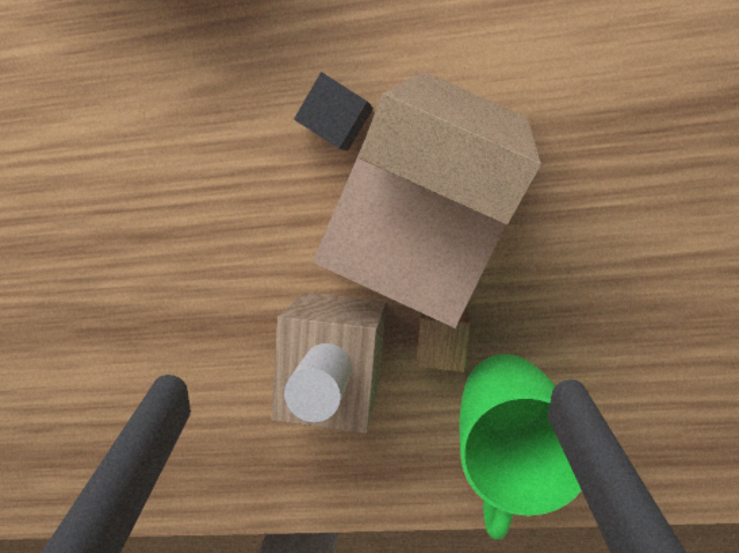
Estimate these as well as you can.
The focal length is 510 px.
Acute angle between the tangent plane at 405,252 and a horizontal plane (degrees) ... 0
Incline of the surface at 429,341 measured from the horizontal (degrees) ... 0
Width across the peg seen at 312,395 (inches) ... 1.2
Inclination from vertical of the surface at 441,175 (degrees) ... 74
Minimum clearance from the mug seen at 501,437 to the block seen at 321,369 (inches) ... 2.2
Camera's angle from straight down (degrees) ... 14
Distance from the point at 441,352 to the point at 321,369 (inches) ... 3.8
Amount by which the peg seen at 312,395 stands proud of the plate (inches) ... 1.5
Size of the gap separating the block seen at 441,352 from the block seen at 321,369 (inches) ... 1.0
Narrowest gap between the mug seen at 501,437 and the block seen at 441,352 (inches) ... 0.3
